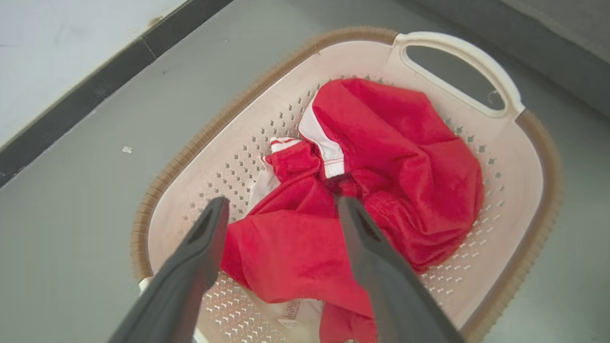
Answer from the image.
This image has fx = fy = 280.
From where this photo was taken, how far away is the basket @ x=512, y=179?
(a) 92.9 cm (b) 22.1 cm (c) 190.3 cm (d) 45.4 cm

(b)

Range to the surface at x=358, y=21?
(a) 27.5 cm (b) 44.4 cm

(b)

Which sits closer to the camera, the clothing @ x=382, y=179 or the surface at x=300, y=278, in this frame?
(a) the clothing @ x=382, y=179 (b) the surface at x=300, y=278

(b)

Give an estimate of the distance between the clothing @ x=382, y=179 and the surface at x=55, y=190.
(a) 71.5 cm (b) 28.4 cm (c) 45.1 cm (d) 113.5 cm

(c)

Which of the surface at x=546, y=311 and the surface at x=214, y=126 is at the greater distance from the camera?
(a) the surface at x=214, y=126 (b) the surface at x=546, y=311

(b)

Compute the depth of the surface at x=509, y=65 in camera coordinates.
(a) 24.1 cm (b) 39.4 cm (c) 14.7 cm

(b)

how much farther is the surface at x=55, y=190 compared to the surface at x=570, y=44
(a) 9.9 cm (b) 21.9 cm (c) 4.5 cm

(a)

